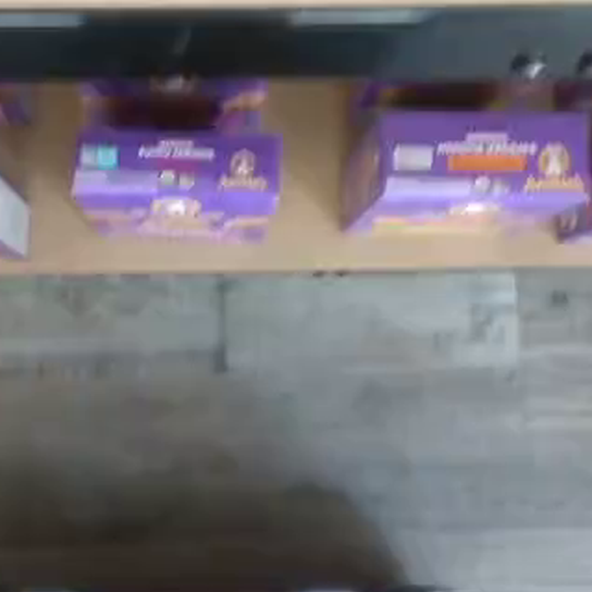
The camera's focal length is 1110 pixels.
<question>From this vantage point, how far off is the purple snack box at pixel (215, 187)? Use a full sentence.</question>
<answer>In camera coordinates, the purple snack box at pixel (215, 187) has a depth of 75.6 cm.</answer>
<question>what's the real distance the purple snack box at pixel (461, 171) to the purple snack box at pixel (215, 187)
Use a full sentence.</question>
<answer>The real-world distance between the purple snack box at pixel (461, 171) and the purple snack box at pixel (215, 187) is approximately 16.7 cm.</answer>
